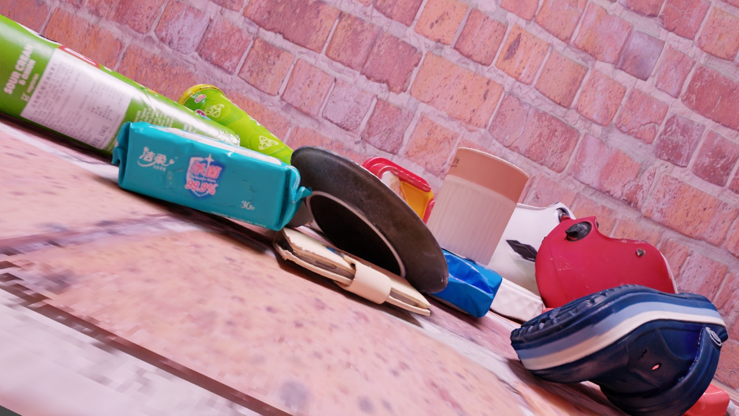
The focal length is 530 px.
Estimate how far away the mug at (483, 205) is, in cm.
58.7
